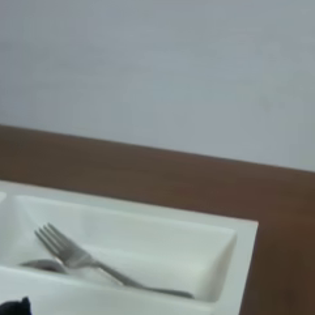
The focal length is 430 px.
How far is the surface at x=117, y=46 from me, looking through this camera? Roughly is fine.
Roughly 65 centimeters from the viewpoint.
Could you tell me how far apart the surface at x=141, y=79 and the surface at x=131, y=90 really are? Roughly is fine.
I get 3 centimeters.
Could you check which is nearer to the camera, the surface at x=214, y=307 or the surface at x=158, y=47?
That's the surface at x=214, y=307.
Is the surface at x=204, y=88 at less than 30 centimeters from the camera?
No.
